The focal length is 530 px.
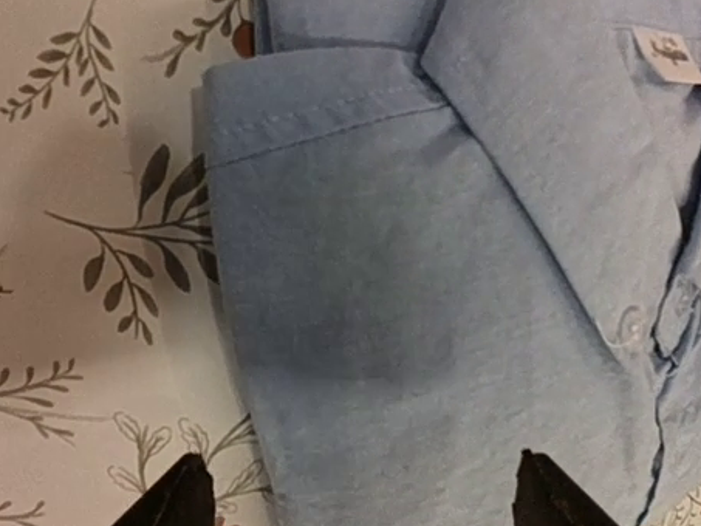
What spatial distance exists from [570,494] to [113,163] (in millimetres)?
115

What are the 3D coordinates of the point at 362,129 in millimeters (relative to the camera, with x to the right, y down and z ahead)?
(3, -28, 106)

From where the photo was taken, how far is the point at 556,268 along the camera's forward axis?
0.120 meters

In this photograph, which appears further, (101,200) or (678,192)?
(678,192)

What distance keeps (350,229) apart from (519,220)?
3.9 cm

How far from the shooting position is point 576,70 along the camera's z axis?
0.108 meters

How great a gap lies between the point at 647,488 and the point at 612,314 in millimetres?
83

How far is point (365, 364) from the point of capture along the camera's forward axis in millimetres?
116

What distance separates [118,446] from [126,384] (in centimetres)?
1.8

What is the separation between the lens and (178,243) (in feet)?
0.401

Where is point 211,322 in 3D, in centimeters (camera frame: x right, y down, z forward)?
(-3.5, 1.5, 12.9)

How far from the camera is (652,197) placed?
12.4 centimetres

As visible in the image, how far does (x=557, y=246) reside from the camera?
11.7 cm

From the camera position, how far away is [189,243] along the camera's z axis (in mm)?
123

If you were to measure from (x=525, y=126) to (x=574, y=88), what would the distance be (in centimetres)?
1.6

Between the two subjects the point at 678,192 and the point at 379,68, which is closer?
the point at 379,68

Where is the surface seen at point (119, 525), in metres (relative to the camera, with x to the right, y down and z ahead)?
(-0.035, 0.041, 0.069)

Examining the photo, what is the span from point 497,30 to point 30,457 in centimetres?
15.6

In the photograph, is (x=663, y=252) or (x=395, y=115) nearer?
(x=395, y=115)

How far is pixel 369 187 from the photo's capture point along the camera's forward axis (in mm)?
108

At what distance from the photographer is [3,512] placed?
0.375ft
